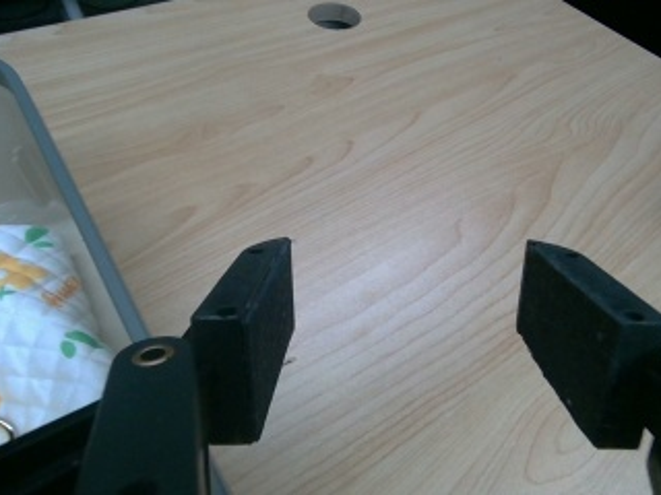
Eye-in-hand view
How far does the point at (195, 149) sit from the point at (469, 370)?
[1] 9 inches [2] 5 inches

1

Out of the point at (79, 166) and the point at (469, 370), which is closer in?
[1] the point at (469, 370) [2] the point at (79, 166)

1

What's the camera depth reading for the point at (195, 149)?
[1] 12 inches [2] 24 inches

1

i need the depth for the point at (558, 190)
[1] 7 inches [2] 20 inches [3] 4 inches [4] 12 inches

4

